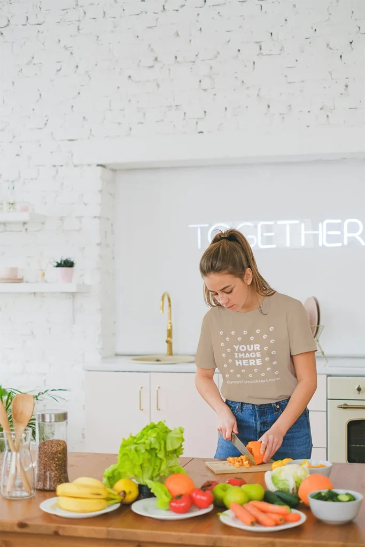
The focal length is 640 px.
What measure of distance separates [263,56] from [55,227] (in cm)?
181

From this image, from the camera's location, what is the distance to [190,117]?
4324 mm

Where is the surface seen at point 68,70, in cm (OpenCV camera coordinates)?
(-79, -141, 449)

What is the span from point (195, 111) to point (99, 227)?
1019 millimetres

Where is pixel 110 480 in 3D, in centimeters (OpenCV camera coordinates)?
(-20, 59, 183)

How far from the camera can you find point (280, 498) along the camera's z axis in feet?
5.62

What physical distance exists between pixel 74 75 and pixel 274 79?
1.38m

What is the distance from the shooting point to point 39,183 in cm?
450

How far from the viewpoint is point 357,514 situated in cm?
167

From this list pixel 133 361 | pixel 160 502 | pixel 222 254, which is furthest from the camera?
pixel 133 361

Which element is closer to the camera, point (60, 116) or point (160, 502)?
point (160, 502)

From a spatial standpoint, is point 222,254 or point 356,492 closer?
point 356,492

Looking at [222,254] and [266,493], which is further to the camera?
[222,254]

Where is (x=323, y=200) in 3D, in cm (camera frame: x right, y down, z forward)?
(96, -50, 440)

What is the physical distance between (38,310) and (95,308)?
0.43 metres

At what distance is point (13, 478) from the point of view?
6.03 feet

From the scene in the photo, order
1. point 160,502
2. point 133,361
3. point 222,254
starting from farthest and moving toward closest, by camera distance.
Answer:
point 133,361 > point 222,254 > point 160,502

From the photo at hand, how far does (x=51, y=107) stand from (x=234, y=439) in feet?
9.90

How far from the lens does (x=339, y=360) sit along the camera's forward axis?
410cm

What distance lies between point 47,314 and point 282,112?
2.10 meters

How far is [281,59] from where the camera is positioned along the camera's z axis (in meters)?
4.22

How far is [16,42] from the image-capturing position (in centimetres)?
457

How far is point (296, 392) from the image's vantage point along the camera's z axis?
7.72 ft
